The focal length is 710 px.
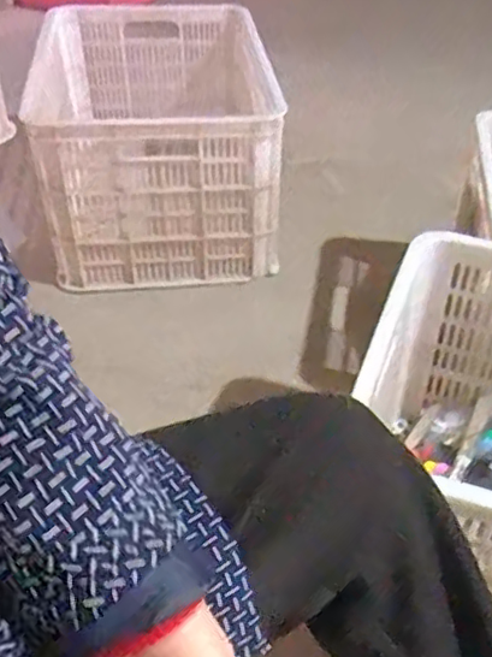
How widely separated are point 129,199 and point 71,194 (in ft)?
0.298

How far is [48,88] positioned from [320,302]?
79.9cm

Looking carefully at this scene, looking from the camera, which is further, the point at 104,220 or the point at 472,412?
the point at 104,220

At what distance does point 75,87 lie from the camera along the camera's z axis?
1576 mm

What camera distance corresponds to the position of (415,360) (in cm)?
96.9

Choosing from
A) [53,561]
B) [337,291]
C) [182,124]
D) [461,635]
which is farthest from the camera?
[337,291]

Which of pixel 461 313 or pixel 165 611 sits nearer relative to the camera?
pixel 165 611

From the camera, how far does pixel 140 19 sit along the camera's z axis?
152.9cm

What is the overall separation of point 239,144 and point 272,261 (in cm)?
24.4

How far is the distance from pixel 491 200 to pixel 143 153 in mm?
533

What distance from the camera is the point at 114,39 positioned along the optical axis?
60.55 inches

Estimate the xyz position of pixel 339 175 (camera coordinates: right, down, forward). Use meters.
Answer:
(0.204, -0.332, 1.553)

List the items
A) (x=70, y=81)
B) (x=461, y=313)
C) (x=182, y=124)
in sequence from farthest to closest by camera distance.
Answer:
(x=70, y=81), (x=182, y=124), (x=461, y=313)

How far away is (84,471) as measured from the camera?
1.194ft

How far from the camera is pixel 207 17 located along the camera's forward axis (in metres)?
1.537

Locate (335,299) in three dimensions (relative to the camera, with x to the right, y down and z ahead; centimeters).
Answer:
(15.8, -5.2, 125.4)

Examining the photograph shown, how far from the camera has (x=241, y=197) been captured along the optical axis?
48.06 inches

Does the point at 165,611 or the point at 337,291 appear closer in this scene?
the point at 165,611

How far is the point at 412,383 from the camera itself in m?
0.989

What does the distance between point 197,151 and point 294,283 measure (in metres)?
0.308

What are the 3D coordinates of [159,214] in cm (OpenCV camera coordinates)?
(-14.7, -19.3, 123.9)

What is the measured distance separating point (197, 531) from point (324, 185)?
4.015 feet

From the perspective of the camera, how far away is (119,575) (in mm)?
352
